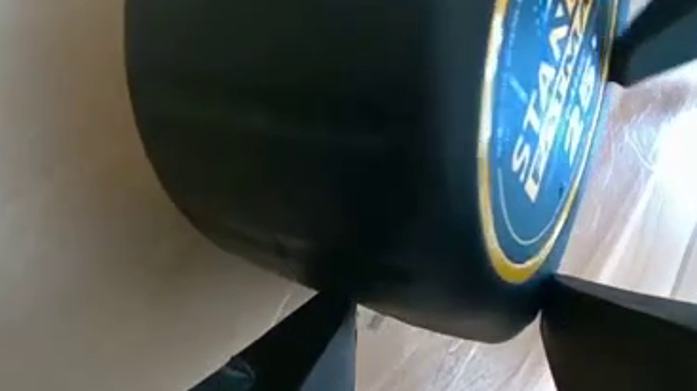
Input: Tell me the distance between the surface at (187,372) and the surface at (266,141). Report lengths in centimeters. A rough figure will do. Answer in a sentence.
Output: The surface at (266,141) lies at a distance from the surface at (187,372) of about 6 centimetres.
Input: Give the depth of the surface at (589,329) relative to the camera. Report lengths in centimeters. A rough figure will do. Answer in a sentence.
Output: The surface at (589,329) has a depth from the camera of 9 centimetres.
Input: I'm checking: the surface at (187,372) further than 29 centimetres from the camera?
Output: no
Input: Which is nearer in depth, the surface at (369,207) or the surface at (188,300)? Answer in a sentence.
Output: Checking the surface at (369,207) against the surface at (188,300), the one with less depth is the surface at (369,207).
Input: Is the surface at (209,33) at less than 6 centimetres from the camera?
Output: no
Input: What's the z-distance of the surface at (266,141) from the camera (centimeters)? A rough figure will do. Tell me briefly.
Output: The scene depth at the surface at (266,141) is 8 centimetres.
